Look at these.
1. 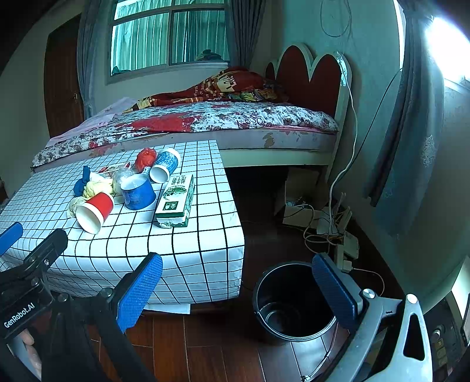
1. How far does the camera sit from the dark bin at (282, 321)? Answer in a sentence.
Along the camera's viewing axis, the dark bin at (282, 321) is 0.531 m out.
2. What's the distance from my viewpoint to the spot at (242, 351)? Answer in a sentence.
Along the camera's viewing axis, the spot at (242, 351) is 0.452 m out.
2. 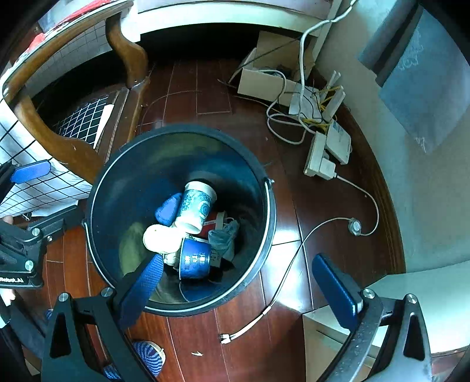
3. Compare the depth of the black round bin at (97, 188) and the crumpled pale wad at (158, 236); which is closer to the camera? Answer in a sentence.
Between the black round bin at (97, 188) and the crumpled pale wad at (158, 236), the one more in the foreground is the black round bin.
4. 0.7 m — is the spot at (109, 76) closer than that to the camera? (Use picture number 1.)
No
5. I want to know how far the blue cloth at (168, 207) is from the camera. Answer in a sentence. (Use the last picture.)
Relative to the camera, the blue cloth at (168, 207) sits at a depth of 0.337 m.
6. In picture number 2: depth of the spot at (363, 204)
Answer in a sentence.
The range from the camera to the spot at (363, 204) is 0.475 m.
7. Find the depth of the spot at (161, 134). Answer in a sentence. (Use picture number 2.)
The camera sees the spot at (161, 134) at a depth of 0.222 m.
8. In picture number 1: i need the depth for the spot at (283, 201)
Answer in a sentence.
From the look of it, the spot at (283, 201) is 0.939 m from the camera.
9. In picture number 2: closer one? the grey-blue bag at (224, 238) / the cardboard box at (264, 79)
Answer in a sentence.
When the grey-blue bag at (224, 238) and the cardboard box at (264, 79) are compared by distance to the camera, the closer is the grey-blue bag.
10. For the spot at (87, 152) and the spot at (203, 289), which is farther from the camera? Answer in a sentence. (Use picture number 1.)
Comparing the spot at (203, 289) and the spot at (87, 152), the more distant object is the spot at (87, 152).
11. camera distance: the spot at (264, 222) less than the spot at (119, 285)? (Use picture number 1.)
No
